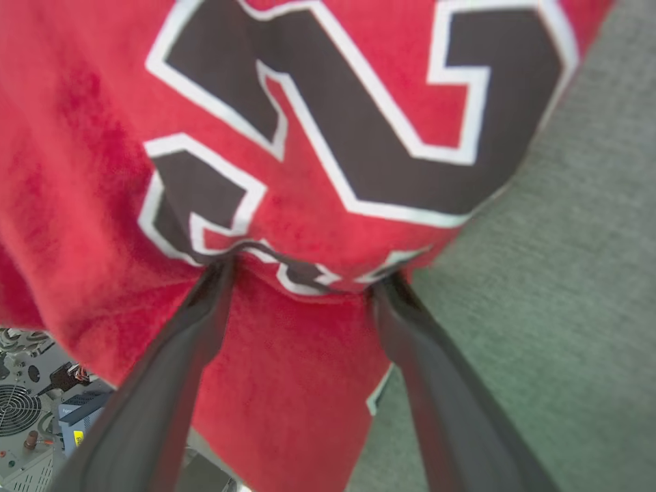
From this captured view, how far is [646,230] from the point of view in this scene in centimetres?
7.2

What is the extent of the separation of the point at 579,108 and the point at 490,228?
0.029 m

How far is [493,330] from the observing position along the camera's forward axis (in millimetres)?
84

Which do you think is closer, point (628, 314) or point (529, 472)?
point (529, 472)

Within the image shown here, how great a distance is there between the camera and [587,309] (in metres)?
0.078

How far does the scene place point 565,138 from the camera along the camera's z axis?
7.2 centimetres

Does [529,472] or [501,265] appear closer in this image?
[529,472]

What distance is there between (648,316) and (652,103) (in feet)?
0.143

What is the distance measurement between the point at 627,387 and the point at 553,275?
31mm

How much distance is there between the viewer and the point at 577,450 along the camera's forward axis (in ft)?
0.281

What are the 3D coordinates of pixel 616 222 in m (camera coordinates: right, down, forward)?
(0.059, -0.005, 0.073)

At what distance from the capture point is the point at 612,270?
0.247ft

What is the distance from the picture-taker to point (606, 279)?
0.076m

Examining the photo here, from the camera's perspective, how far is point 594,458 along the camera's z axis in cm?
8.5

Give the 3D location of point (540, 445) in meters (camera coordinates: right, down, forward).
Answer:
(0.054, 0.051, 0.088)

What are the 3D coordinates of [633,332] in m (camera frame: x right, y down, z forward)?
(0.066, 0.019, 0.076)

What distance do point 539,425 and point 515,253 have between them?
0.045m

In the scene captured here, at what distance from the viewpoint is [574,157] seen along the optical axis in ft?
0.238
